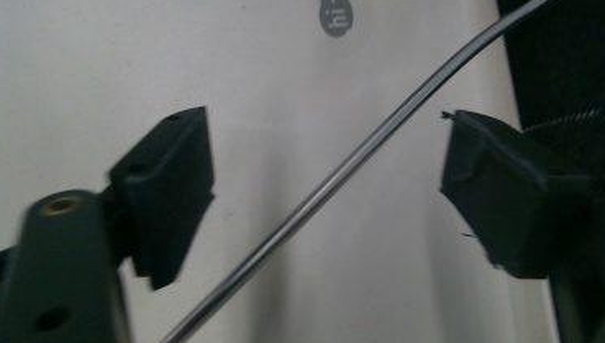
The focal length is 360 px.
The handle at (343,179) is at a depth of 6 inches.
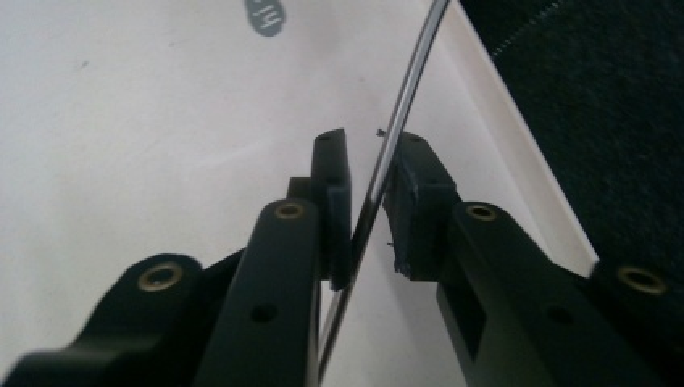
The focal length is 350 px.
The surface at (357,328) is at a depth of 5 inches.
